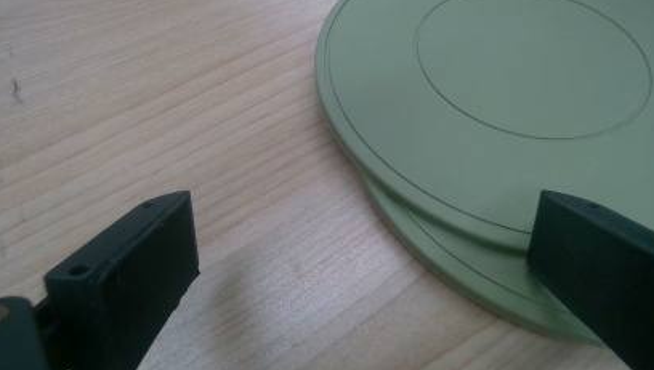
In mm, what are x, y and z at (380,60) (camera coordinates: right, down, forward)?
(21, -48, 134)

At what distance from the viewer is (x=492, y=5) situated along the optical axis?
0.15 metres

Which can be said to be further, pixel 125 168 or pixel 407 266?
pixel 125 168

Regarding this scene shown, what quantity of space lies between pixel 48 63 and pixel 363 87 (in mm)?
153

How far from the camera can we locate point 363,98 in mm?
127

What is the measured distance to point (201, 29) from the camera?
0.17m

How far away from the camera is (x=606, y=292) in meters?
0.07

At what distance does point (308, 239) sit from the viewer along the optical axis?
119 millimetres

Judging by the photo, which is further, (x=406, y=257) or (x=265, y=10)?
(x=265, y=10)

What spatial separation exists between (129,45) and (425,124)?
14.7cm

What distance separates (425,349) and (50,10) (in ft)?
0.79

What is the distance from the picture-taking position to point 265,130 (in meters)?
0.14

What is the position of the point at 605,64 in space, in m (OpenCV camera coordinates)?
(0.105, -0.045, 0.131)

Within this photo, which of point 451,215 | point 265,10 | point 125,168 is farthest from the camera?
point 265,10

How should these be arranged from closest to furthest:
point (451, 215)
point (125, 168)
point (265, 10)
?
1. point (451, 215)
2. point (125, 168)
3. point (265, 10)

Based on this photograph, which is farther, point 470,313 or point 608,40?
point 608,40

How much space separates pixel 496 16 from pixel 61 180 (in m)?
0.19

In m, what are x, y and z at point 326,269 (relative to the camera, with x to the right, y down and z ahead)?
(0.000, 0.028, 0.114)

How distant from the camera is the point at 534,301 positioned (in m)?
0.09

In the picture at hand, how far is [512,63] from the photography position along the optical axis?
0.13m

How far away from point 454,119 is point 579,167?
41 millimetres

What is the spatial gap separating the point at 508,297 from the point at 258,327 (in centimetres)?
7.4

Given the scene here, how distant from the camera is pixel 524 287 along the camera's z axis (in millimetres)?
96
